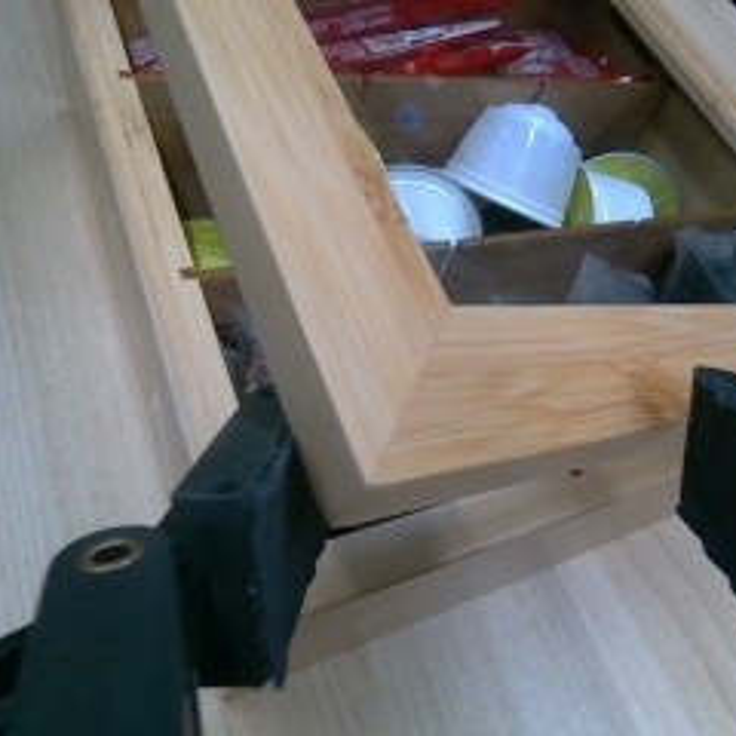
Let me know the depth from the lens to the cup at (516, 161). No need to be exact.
about 22 cm
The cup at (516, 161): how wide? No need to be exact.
about 4 cm
